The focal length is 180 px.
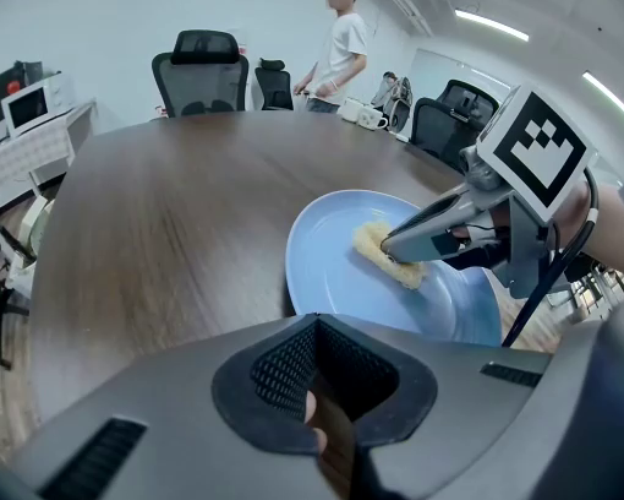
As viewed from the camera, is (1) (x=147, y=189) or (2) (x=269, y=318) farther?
(1) (x=147, y=189)

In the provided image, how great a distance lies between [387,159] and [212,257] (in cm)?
53.7

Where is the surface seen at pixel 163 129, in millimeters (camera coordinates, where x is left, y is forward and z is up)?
(378, 333, 290)

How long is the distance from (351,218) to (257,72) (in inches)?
110.69

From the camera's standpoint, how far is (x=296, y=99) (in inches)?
94.12

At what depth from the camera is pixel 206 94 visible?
2.419ft

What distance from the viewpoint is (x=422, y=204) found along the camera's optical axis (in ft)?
1.16

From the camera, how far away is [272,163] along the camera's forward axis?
1.026ft

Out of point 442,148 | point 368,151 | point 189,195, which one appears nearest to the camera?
point 189,195

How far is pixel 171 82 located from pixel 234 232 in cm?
109.3

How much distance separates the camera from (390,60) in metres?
2.88

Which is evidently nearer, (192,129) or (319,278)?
(319,278)

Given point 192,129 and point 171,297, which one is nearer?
point 171,297

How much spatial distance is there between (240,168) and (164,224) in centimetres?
15.8

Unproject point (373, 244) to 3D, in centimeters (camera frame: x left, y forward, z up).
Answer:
(-6.7, 19.7, 0.5)

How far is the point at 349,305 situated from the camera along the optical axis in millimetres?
164

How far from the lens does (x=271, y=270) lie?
0.18 meters

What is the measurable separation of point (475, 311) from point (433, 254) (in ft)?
0.36

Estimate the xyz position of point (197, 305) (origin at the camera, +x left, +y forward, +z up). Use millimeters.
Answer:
(93, 138, -47)

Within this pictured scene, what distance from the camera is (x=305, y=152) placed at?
0.38 metres

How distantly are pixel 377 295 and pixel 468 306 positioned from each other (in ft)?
0.39

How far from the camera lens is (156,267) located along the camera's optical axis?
0.14 metres

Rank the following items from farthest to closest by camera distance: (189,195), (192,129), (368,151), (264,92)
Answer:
(264,92), (368,151), (192,129), (189,195)
